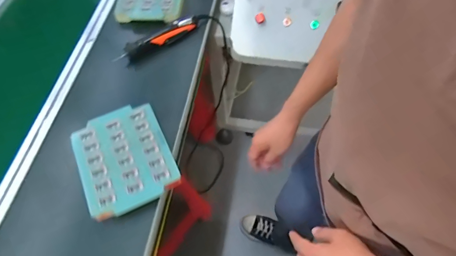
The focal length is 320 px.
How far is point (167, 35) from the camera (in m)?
0.834
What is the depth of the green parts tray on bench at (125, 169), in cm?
66.0
